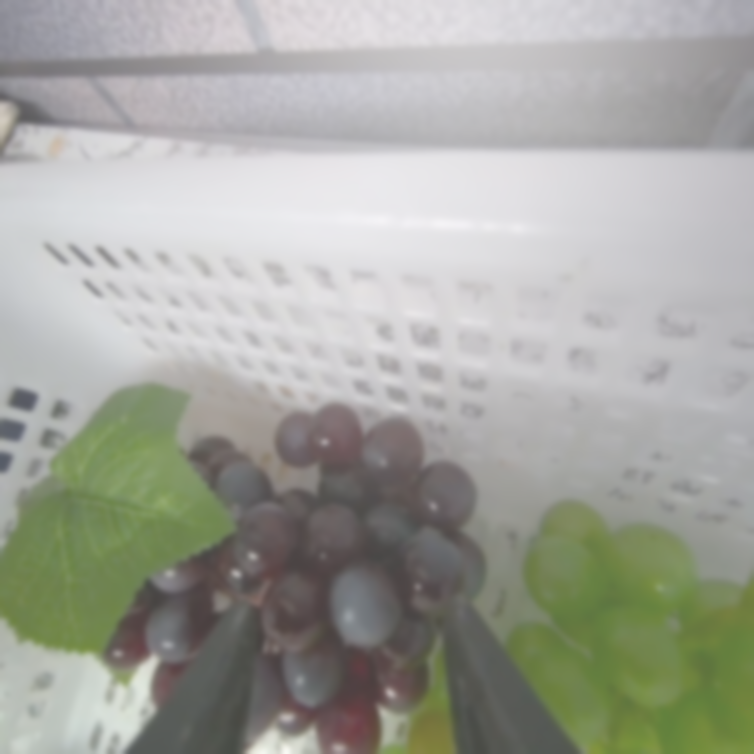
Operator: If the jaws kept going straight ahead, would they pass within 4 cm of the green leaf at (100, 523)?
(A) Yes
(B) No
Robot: (B)
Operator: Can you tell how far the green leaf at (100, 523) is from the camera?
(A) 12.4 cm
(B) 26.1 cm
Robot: (A)
